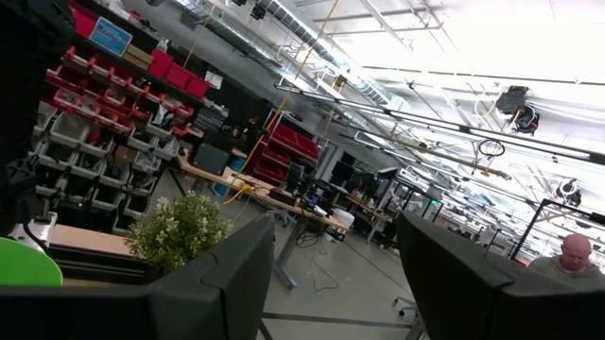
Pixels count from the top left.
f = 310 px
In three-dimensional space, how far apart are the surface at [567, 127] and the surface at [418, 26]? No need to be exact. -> about 2.1 m
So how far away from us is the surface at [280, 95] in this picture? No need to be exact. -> about 5.2 m
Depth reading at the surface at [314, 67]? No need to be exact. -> about 5.0 m
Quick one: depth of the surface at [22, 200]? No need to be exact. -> about 0.4 m
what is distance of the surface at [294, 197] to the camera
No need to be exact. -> about 2.7 m
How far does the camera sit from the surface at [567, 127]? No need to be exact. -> about 3.5 m
